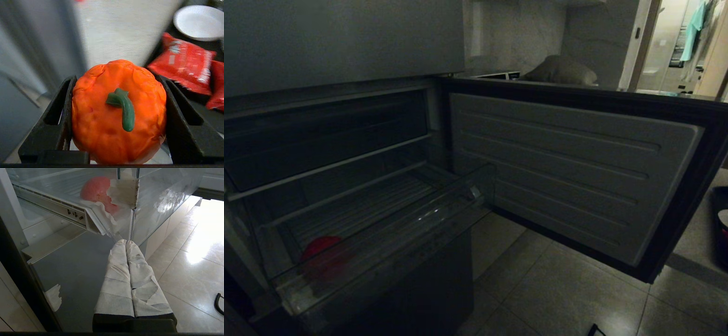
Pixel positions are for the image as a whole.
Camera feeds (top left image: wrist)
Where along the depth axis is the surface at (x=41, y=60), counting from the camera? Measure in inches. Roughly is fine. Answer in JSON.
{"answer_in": 7}
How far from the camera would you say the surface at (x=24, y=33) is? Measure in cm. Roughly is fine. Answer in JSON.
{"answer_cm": 15}
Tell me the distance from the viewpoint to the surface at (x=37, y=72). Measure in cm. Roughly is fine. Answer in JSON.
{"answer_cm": 21}
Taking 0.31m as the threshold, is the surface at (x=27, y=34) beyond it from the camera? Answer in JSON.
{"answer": false}
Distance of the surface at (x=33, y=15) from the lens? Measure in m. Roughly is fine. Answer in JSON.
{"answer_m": 0.14}
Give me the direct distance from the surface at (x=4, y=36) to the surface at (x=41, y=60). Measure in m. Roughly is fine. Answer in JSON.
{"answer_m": 0.05}
